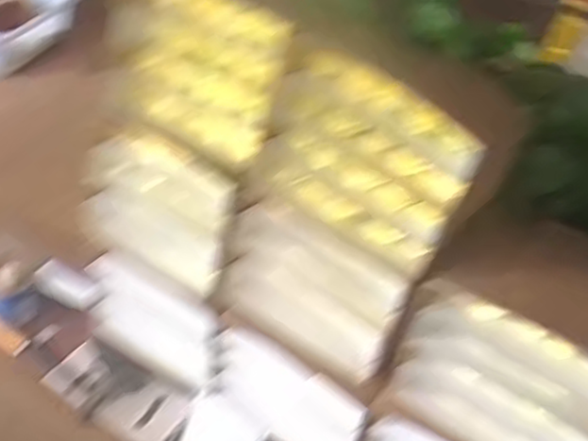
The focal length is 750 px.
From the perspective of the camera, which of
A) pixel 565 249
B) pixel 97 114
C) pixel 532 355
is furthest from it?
pixel 97 114

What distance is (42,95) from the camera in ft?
3.887

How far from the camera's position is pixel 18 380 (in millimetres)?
1417

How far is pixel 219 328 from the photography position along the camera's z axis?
0.758 metres

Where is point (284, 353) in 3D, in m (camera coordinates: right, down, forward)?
(-0.009, 0.129, 0.724)

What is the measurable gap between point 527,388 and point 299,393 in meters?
0.229

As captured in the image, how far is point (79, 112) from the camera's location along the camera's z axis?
3.842 feet

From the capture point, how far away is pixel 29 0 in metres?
1.298

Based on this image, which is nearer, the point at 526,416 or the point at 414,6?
the point at 526,416

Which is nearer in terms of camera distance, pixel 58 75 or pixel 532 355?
pixel 532 355

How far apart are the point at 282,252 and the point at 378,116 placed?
0.515 ft

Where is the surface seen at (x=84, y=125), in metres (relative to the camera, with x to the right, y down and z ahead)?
(-0.333, -0.151, 1.177)

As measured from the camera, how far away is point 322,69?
61.0cm

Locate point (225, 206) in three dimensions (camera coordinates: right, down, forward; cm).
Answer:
(-6.4, -1.3, 68.9)

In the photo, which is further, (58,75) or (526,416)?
(58,75)

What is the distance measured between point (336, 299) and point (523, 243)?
18.7cm

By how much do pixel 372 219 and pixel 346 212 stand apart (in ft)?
0.078

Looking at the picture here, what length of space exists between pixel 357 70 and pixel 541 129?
0.249 m

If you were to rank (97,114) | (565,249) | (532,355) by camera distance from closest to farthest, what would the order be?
1. (532,355)
2. (565,249)
3. (97,114)

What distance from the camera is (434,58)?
77.2 cm

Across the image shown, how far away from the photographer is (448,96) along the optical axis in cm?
79.9

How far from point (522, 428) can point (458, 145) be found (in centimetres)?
23.7

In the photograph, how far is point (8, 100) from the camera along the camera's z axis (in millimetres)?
1187
